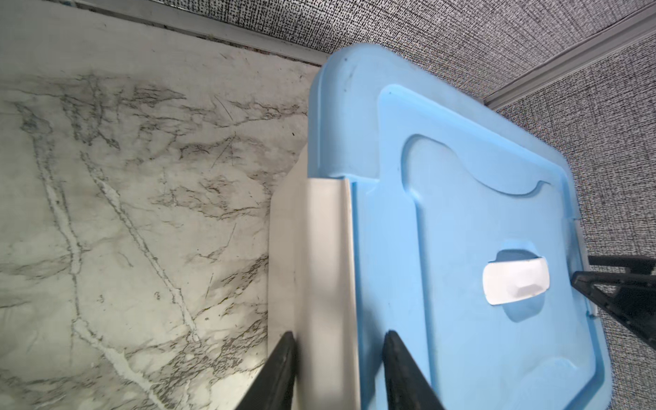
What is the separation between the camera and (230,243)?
23.3cm

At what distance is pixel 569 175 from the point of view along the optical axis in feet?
0.810

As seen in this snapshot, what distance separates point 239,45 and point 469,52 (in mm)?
416

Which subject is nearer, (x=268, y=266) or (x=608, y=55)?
(x=268, y=266)

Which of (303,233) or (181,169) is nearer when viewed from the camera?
(303,233)

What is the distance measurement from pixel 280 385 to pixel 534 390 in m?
0.184

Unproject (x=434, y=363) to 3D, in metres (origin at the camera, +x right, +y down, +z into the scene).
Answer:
(0.049, 0.068, 0.104)

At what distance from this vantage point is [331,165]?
9.4cm

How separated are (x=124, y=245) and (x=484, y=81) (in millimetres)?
706

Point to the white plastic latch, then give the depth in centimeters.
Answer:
[328,251], 8.5 centimeters

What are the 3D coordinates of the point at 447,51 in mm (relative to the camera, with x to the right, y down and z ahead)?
(220, -264, 428)

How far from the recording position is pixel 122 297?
0.624 feet

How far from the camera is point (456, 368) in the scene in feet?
0.365

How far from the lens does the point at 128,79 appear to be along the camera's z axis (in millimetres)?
221

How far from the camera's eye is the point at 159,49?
23.8 cm

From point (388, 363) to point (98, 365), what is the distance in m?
0.217

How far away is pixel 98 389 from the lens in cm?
17.5

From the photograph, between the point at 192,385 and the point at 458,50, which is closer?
the point at 192,385
